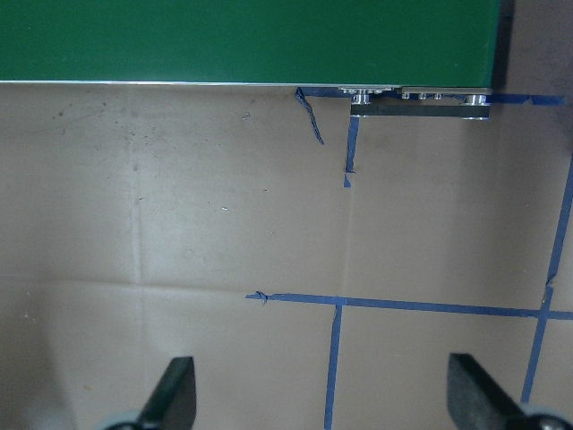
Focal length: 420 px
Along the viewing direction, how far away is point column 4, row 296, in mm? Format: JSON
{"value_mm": 533}
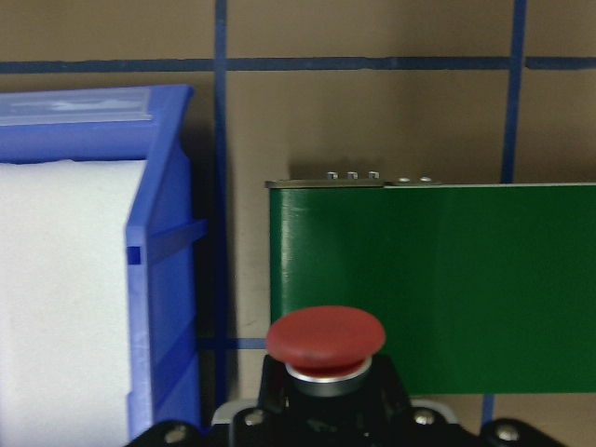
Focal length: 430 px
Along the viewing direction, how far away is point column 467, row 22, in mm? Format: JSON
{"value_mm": 346}
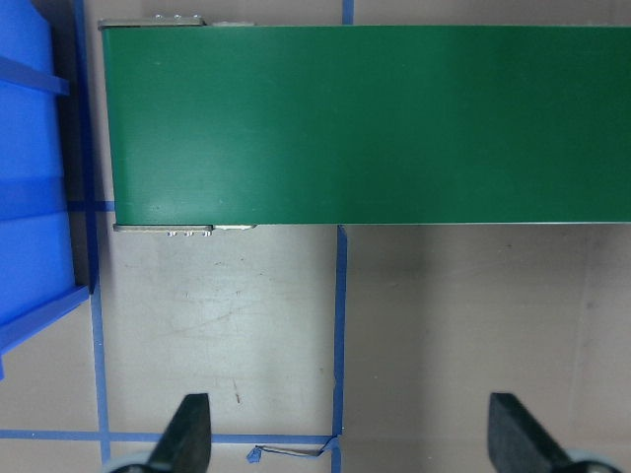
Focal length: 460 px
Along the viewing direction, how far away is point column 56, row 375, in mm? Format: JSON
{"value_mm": 462}
